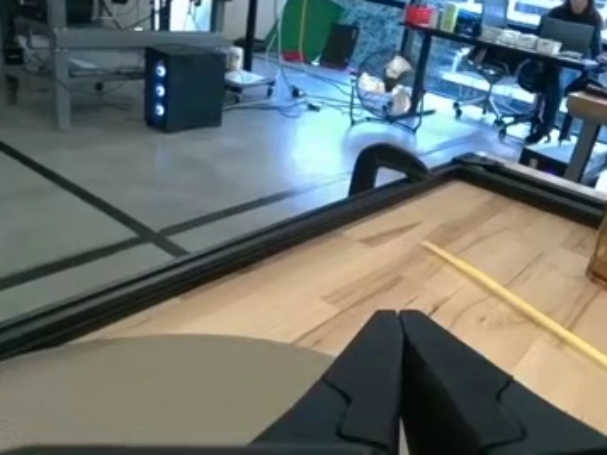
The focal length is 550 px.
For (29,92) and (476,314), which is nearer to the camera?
(476,314)

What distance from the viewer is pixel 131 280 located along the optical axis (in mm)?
408

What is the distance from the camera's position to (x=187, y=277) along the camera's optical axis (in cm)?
43.0

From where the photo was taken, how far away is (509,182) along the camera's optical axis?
754mm

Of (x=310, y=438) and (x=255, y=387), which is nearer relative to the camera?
(x=310, y=438)

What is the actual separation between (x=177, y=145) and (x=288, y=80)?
6.575 ft

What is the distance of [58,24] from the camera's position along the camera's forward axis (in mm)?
3028

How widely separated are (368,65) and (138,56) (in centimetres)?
185.7

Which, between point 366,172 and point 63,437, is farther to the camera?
point 366,172

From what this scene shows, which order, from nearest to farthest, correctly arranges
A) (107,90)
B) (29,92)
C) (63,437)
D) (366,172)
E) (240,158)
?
(63,437) → (366,172) → (240,158) → (29,92) → (107,90)

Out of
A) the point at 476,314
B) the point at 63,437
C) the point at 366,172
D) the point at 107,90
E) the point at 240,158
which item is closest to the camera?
the point at 63,437

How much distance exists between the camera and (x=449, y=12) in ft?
12.91

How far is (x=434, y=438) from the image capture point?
0.08 m

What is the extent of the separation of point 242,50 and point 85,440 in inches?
188.49

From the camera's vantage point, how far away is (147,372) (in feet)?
1.11

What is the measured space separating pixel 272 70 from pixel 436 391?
5.33m

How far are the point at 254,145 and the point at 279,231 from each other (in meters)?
3.08

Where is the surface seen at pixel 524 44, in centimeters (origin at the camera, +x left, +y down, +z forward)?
(-145.3, -120.0, 352.3)

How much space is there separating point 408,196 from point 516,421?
2.077 feet

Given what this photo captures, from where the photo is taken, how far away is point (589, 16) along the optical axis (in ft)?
11.37

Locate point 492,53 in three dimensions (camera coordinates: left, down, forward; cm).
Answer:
(-134.9, -124.2, 384.9)

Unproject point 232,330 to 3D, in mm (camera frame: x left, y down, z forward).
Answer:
(49, 72, 390)

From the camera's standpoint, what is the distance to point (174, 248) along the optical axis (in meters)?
2.20
